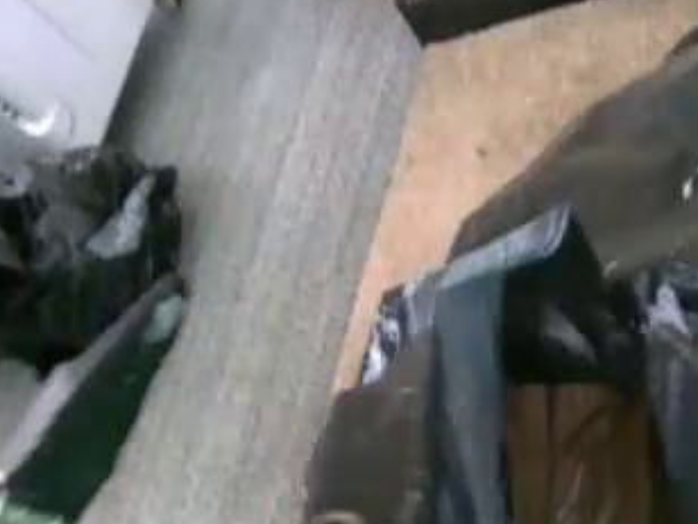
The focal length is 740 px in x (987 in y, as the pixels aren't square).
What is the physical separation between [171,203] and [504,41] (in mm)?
468

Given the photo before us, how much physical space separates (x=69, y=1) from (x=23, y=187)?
31.3 cm

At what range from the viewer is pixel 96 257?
3.037 feet

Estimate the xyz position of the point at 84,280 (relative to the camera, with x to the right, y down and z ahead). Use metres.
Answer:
(-0.310, 0.020, 0.940)

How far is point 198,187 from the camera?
1080 mm

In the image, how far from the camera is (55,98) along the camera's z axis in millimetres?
1160

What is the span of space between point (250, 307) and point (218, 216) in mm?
156

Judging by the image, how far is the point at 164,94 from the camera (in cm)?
126.4

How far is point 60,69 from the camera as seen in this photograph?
1.168m

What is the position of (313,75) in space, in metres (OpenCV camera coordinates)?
(-0.040, -0.179, 1.003)

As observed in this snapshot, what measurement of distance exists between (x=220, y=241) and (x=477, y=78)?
37.8 centimetres

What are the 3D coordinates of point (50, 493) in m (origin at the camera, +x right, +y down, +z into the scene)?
(-0.082, 0.049, 0.214)

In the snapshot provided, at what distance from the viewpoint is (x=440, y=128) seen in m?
0.800

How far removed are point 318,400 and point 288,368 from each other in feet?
0.201

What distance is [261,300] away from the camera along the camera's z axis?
883 millimetres

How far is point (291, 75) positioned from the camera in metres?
1.040

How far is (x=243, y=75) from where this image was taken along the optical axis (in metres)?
1.122
